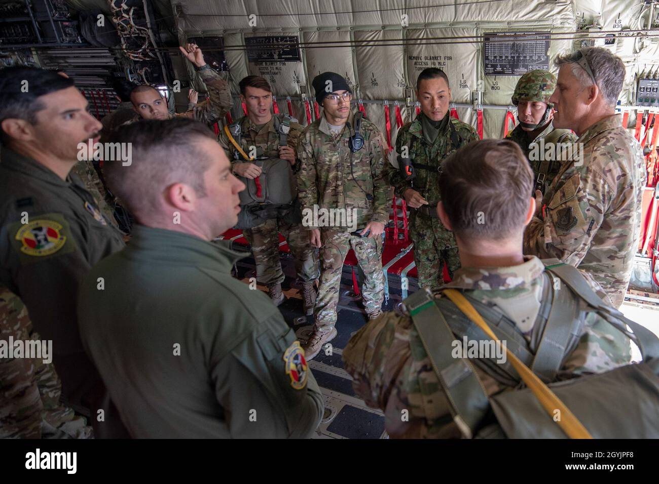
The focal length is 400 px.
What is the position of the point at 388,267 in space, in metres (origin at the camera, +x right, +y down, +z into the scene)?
(0.65, 0.28, 4.40)

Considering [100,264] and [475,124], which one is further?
[475,124]

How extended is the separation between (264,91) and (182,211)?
2849mm

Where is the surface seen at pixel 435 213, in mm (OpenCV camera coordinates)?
(911, -247, 3445)

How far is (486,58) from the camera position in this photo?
4.36 metres

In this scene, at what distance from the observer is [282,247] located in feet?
17.0

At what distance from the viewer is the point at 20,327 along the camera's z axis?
254 centimetres

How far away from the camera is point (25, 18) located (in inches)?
295

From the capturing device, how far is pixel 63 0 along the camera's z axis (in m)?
7.08

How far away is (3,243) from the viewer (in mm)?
1778

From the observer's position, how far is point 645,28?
11.3ft

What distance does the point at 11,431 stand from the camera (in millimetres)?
2609

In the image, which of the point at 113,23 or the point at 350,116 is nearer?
the point at 350,116

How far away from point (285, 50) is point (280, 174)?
8.99ft

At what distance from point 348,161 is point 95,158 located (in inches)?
79.0

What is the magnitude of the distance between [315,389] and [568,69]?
2.23m

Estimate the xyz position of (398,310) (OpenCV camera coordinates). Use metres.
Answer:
(0.26, 0.26, 1.50)

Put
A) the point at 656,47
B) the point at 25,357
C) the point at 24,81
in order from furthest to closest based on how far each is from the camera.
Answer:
the point at 656,47
the point at 25,357
the point at 24,81

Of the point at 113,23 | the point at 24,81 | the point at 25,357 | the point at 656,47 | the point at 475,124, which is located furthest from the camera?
the point at 113,23

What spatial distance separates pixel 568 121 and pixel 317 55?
3954 millimetres

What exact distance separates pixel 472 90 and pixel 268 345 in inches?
170

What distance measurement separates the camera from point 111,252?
2.10 metres
